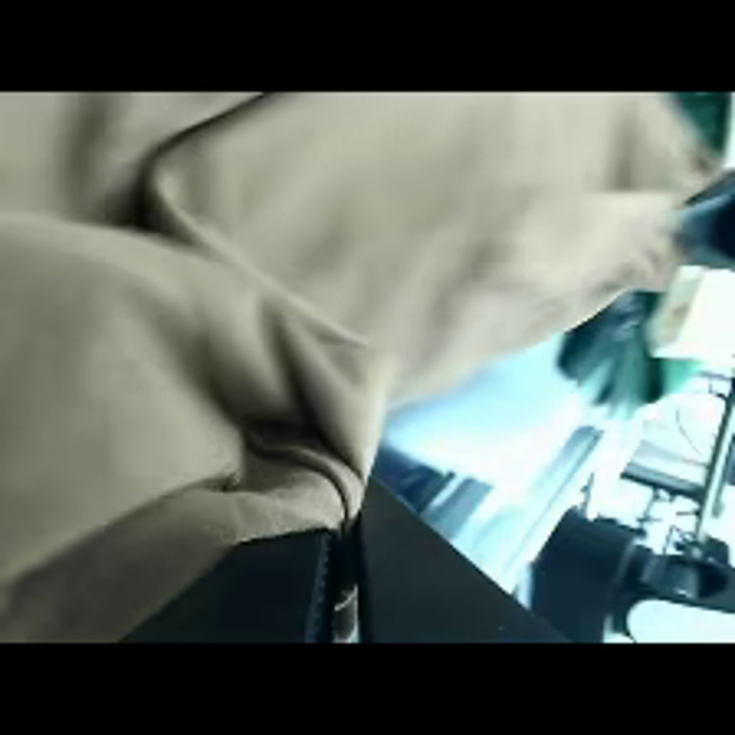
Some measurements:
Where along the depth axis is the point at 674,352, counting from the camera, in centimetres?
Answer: Around 76.1 cm.
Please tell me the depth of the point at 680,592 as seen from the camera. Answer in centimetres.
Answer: Around 65.4 cm.
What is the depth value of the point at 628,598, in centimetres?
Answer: Around 67.1 cm.
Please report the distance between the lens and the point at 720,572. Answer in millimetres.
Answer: Around 694 mm.
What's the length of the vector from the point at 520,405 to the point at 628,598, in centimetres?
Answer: Around 20.2 cm.
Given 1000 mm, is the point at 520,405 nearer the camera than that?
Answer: Yes.
